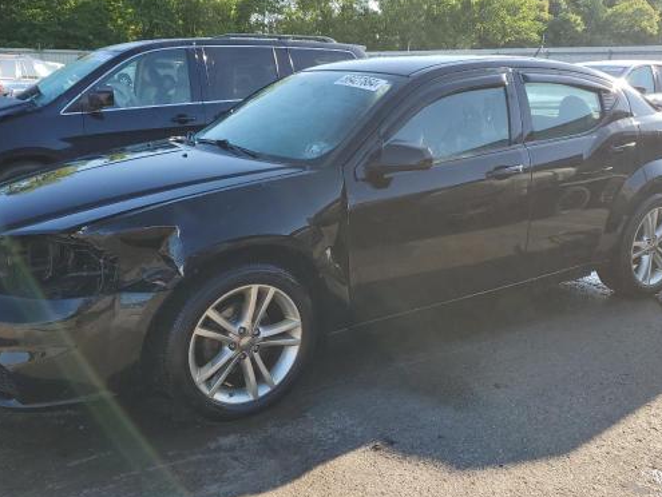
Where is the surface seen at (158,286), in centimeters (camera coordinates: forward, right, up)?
(291, -73, -16)

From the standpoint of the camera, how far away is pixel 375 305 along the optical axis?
11.9 ft

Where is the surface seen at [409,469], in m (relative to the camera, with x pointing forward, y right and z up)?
(2.91, 0.33, -0.94)

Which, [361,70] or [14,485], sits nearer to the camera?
[14,485]

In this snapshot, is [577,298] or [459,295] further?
[577,298]

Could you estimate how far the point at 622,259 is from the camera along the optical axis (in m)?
4.75

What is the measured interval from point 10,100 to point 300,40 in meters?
3.00

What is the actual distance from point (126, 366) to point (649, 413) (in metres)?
2.52

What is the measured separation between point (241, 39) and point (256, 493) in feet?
17.5

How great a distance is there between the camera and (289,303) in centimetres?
330

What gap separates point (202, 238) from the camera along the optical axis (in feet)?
9.80

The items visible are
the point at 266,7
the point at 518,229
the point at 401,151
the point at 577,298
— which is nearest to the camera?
the point at 401,151

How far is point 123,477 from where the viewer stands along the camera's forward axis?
9.32 ft

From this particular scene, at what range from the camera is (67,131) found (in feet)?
20.1

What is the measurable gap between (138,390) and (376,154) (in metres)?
1.62

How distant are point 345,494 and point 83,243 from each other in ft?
4.88

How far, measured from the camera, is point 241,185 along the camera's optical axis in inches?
127

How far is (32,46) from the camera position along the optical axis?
1445 inches

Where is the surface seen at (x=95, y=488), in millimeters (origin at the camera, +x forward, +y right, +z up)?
(2764, -946, -964)

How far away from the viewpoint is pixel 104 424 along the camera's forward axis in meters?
3.23

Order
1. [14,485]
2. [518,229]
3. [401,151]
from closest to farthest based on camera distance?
[14,485] → [401,151] → [518,229]

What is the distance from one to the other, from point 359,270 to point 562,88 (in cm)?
201
